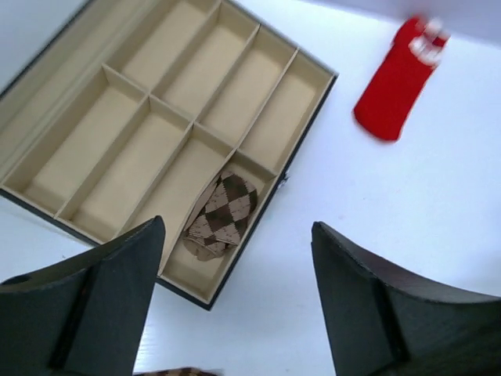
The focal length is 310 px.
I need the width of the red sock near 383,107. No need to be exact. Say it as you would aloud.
Eight centimetres.
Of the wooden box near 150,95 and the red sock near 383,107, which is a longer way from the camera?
The red sock.
